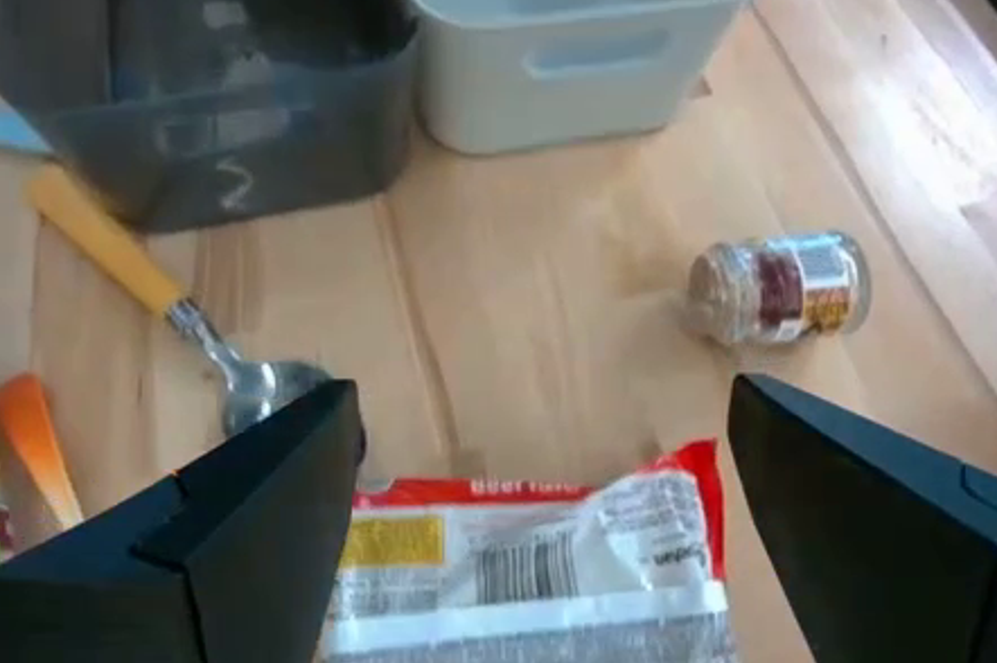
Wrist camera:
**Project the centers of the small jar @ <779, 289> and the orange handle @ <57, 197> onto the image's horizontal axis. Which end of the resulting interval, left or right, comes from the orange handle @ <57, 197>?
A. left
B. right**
A

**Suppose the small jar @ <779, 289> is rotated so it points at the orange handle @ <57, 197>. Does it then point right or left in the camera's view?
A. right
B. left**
B

